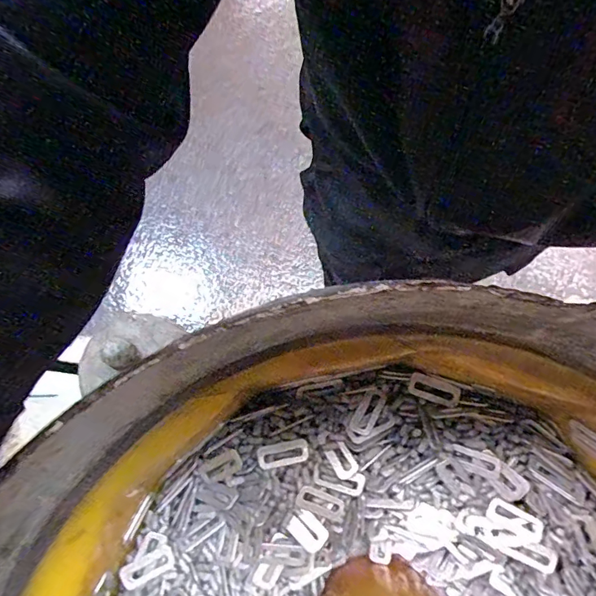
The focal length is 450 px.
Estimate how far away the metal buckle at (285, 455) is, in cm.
53.5
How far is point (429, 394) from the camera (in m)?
0.537
